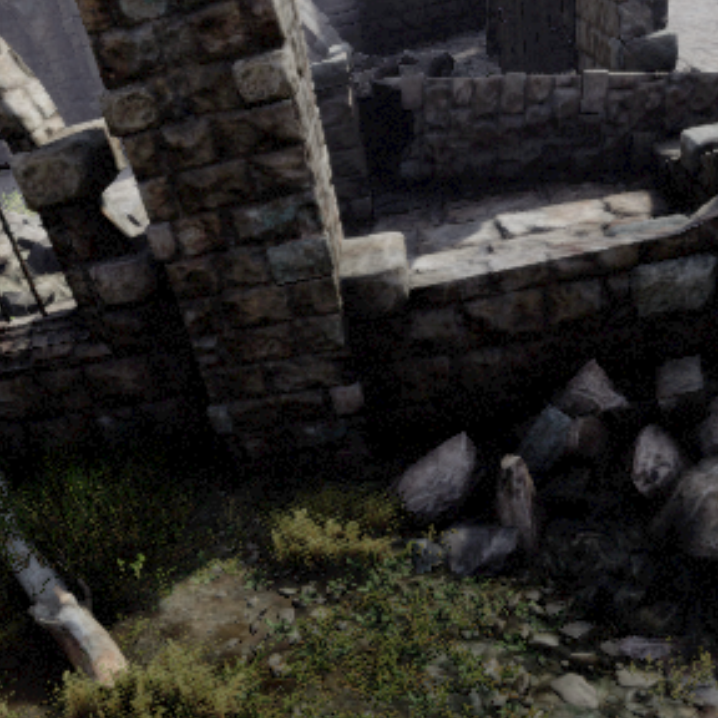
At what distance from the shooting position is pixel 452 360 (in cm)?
709

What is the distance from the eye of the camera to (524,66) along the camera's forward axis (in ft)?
53.9

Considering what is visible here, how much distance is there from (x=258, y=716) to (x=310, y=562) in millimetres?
1467

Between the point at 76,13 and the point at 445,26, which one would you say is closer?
the point at 76,13

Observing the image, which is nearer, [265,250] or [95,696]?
[95,696]

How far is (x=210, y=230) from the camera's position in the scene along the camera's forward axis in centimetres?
621

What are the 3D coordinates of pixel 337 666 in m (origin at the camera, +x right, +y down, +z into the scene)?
(-0.15, 2.01, 5.00)

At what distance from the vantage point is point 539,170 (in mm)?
11460

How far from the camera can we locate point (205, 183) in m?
6.04

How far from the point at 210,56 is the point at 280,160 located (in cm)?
84

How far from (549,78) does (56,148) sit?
7181 mm

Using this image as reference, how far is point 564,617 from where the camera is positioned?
213 inches

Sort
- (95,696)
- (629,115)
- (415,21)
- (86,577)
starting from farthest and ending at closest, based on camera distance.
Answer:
1. (415,21)
2. (629,115)
3. (86,577)
4. (95,696)

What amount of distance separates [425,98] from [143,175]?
6411 mm

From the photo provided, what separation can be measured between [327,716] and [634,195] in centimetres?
789

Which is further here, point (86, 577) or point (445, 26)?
point (445, 26)

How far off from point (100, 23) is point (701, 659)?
560cm

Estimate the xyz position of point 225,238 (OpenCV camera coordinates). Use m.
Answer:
(-1.06, -0.91, 6.24)

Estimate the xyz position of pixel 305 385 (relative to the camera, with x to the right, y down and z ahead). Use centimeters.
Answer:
(-49, 25, 685)

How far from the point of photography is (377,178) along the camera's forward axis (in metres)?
13.2

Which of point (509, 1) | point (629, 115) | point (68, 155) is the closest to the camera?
point (68, 155)

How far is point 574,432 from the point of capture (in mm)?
6267

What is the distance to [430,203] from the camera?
11.7 meters
